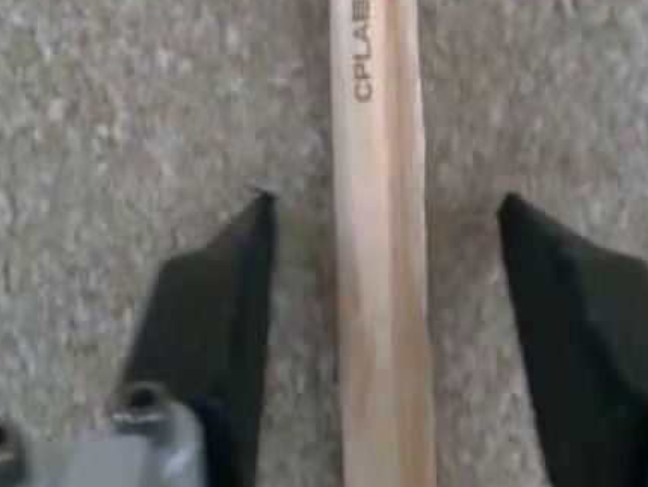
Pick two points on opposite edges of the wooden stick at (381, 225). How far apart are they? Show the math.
Real span: about 1.5 cm
Edges: (333, 227), (424, 224)
Span in the image = sqrt((424 - 333)^2 + (227 - 224)^2) = 91 px
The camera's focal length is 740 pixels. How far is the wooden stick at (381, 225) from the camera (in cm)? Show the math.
Distance = focal length * real span / span in the image = 740 * 1.5 / 91 = 12.2 cm
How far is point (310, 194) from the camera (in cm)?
13.3
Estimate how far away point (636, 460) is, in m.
0.09
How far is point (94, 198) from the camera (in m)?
0.13
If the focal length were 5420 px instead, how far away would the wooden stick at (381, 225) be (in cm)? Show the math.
Distance = focal length * real span / span in the image = 5420 * 1.5 / 91 = 89.3 cm
